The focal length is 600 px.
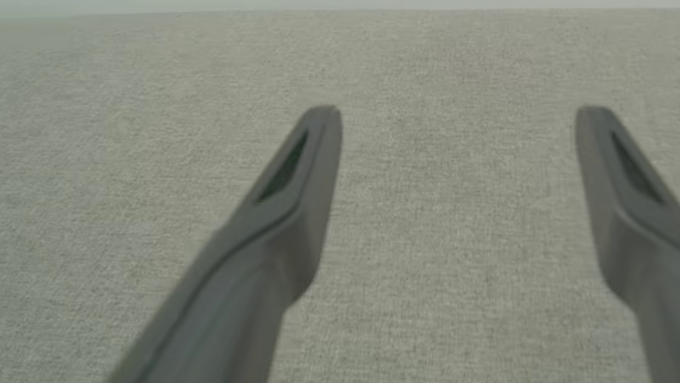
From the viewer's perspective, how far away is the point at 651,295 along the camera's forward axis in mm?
73

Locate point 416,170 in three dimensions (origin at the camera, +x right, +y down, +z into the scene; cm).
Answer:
(4.2, -1.2, 33.0)

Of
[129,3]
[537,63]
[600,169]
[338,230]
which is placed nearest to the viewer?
[600,169]

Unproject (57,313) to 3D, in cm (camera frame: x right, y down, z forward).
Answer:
(-12.7, 5.3, 30.8)

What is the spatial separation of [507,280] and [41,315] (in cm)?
21.4

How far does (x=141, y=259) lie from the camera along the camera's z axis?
32.1 cm

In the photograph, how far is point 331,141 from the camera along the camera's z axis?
10.4 centimetres

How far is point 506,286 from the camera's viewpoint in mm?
268

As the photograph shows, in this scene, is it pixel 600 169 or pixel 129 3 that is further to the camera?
pixel 129 3

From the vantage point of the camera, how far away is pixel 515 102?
363 millimetres

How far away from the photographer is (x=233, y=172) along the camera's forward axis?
1.170 ft

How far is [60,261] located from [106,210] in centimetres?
3.5

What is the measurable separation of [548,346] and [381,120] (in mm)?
176

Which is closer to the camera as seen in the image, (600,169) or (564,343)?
(600,169)

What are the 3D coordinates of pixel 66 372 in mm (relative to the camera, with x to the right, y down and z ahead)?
(-113, 74, 286)

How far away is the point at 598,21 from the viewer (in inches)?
17.02

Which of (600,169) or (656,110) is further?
(656,110)

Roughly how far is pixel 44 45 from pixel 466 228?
0.429 metres

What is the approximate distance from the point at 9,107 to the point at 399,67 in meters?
0.279

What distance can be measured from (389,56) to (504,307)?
9.06 inches

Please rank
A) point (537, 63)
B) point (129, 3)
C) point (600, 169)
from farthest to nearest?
1. point (129, 3)
2. point (537, 63)
3. point (600, 169)

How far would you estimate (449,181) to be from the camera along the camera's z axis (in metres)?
0.320

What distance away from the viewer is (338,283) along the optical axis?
28.8cm
